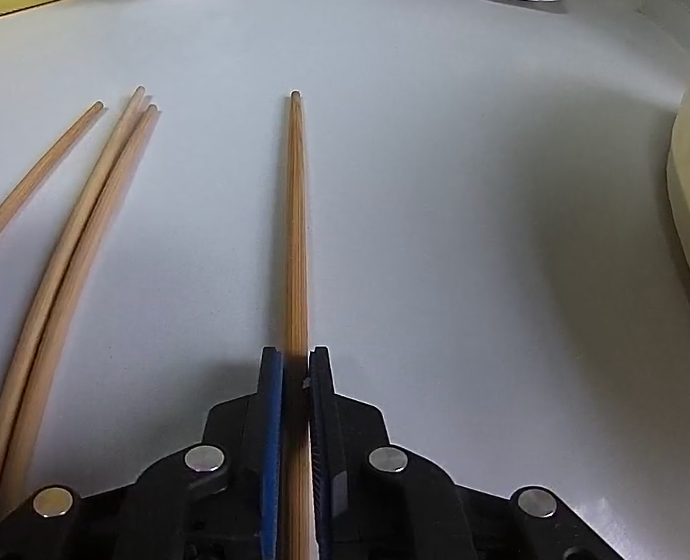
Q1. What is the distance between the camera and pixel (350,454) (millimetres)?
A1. 81 mm

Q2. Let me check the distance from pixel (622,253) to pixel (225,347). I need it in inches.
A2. 6 in

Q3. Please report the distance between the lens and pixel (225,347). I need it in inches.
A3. 5 in

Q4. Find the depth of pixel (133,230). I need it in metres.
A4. 0.15 m

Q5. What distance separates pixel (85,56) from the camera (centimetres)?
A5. 22 cm

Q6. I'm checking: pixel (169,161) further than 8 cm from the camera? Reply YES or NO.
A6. YES

